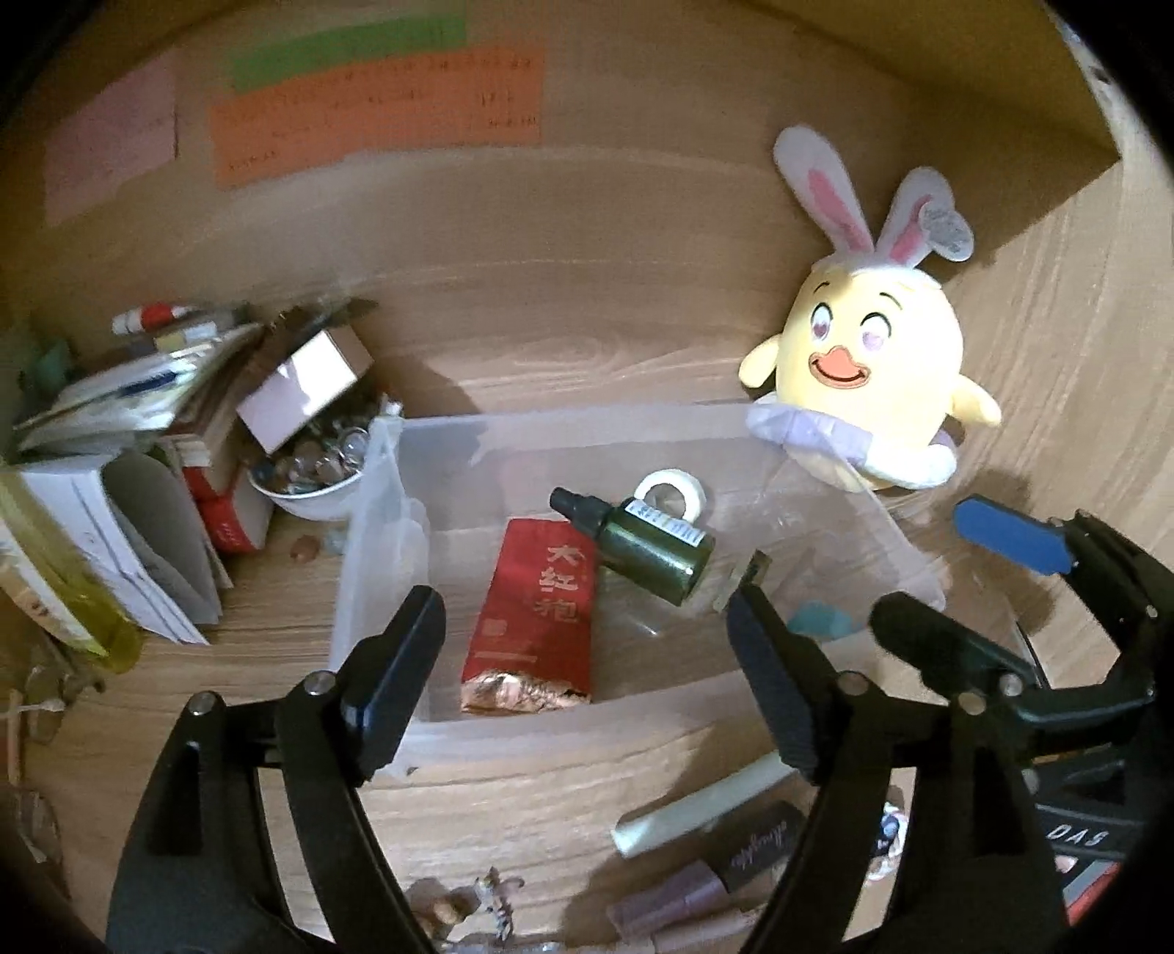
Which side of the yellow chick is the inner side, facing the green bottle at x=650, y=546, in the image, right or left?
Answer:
Left
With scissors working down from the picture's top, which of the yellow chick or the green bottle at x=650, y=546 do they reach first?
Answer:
The yellow chick
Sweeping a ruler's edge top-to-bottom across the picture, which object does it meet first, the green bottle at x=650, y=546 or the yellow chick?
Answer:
The yellow chick
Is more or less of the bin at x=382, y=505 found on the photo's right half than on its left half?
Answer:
Less
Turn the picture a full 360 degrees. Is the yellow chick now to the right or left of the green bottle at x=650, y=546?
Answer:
Right
